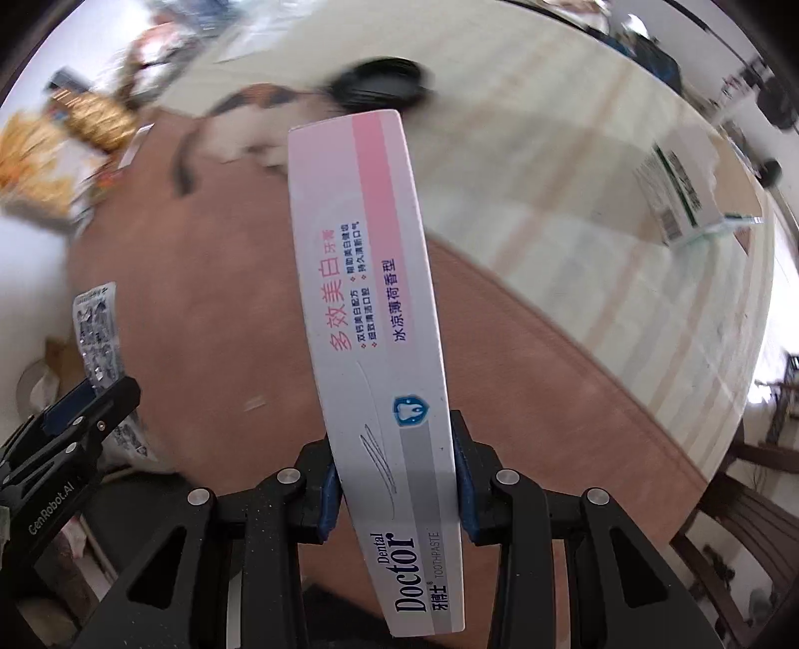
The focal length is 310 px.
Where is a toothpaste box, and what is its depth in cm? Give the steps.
Pixel: (359, 235)
Endpoints: (316, 385), (443, 367)
Size in pixels = √((443 - 316)² + (385 - 367)²) = 128 px
True size ≈ 3.5 cm
Depth = focal length × true size / size in pixels = 310 × 3.5 / 128 = 8.5 cm
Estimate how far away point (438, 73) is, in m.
0.202
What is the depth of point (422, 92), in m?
0.204
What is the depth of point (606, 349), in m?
0.186
